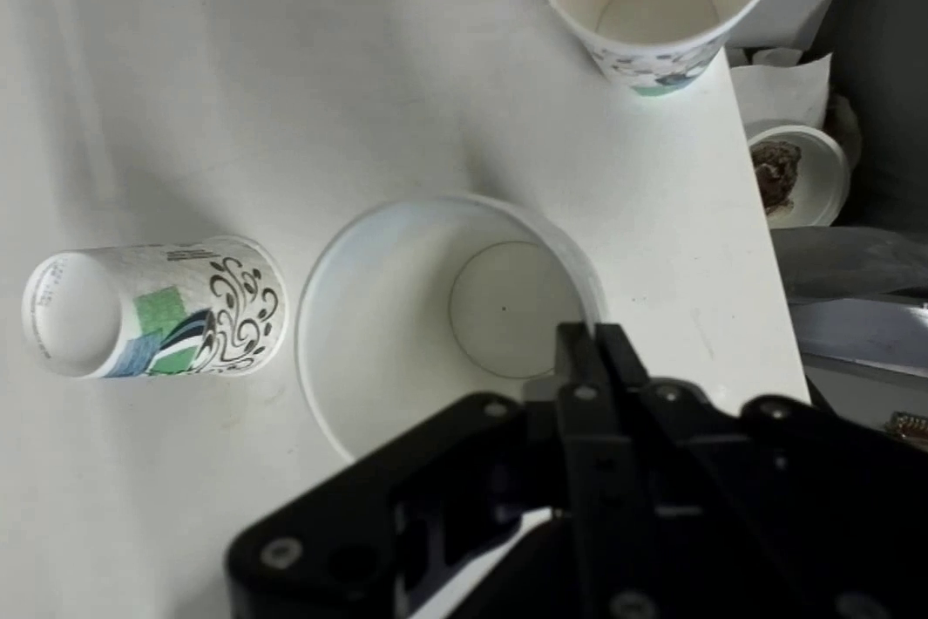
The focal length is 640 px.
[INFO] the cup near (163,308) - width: 6.5 cm
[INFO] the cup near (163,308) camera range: 30.7 cm
